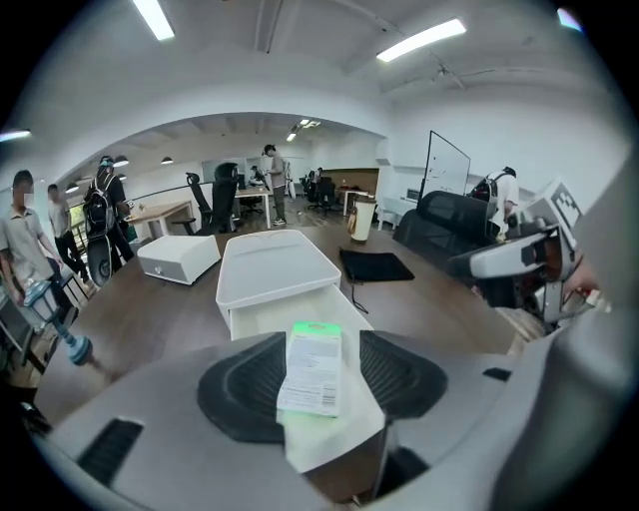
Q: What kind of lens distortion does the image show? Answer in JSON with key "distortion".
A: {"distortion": "fisheye"}
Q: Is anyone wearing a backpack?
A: Yes, someone is.
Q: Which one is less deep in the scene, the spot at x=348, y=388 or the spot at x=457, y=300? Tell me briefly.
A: Should be the spot at x=348, y=388.
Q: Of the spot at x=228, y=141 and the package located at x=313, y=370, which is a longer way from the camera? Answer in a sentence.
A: The spot at x=228, y=141 is further away.
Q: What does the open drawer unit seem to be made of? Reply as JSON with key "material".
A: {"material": "plastic"}
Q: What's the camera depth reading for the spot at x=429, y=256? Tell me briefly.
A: 54.8 centimeters, roughly.
